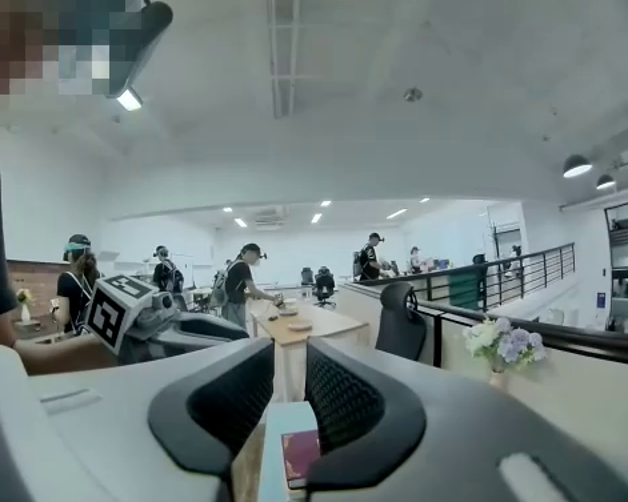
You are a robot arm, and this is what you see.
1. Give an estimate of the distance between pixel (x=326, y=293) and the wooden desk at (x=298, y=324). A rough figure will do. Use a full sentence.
In the real scene, pixel (x=326, y=293) and the wooden desk at (x=298, y=324) are separated by 3.7m, point to point.
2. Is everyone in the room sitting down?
No, several people are standing.
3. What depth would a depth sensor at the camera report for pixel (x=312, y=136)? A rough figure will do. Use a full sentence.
The picture puts pixel (x=312, y=136) at a depth of 2.5m.
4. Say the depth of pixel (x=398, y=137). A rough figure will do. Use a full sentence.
From where the picture was taken, pixel (x=398, y=137) is about 2.6m away.
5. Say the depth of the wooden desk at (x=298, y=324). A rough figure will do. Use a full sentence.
The scene depth at the wooden desk at (x=298, y=324) is 1.7m.
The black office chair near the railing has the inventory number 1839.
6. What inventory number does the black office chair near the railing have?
The black office chair's inventory number is 1839.
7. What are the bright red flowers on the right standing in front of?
They're actually purple and white, by the railing.
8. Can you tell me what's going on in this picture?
Several people wearing caps and backpacks stand around a bright white room with tables, office chairs and a black railing, seen past the dark jaws of a gripper.
